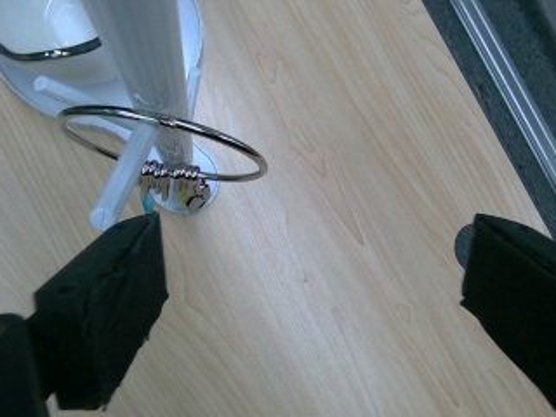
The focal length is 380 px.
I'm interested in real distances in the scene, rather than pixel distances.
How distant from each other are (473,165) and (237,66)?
25.2cm

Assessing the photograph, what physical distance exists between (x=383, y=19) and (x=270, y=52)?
0.12 meters

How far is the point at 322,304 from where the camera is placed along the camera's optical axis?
334 mm

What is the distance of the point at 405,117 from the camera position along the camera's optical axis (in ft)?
1.21

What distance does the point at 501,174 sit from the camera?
0.38 meters

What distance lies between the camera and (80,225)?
30.2 cm

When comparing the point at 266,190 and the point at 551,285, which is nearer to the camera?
the point at 551,285

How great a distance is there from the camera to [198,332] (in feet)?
1.02

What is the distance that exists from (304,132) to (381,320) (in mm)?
185

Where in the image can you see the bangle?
[162, 155]

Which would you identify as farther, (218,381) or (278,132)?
(278,132)

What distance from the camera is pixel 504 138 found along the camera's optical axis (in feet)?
3.64

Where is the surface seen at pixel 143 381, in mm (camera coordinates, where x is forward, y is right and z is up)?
(299, -106, -137)

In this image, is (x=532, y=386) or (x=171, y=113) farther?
(x=532, y=386)

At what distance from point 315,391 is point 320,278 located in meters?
0.10

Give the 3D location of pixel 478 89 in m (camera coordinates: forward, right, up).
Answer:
(1.109, 0.597, 0.354)

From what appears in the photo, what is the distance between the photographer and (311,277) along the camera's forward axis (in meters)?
0.33

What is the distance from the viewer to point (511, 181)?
38.5cm
